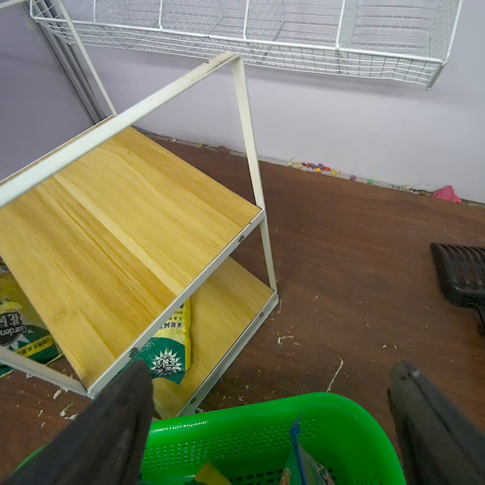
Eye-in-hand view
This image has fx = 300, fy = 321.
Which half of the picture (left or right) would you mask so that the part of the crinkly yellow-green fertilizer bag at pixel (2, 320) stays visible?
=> Right.
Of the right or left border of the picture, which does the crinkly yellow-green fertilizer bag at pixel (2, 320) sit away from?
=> Right.
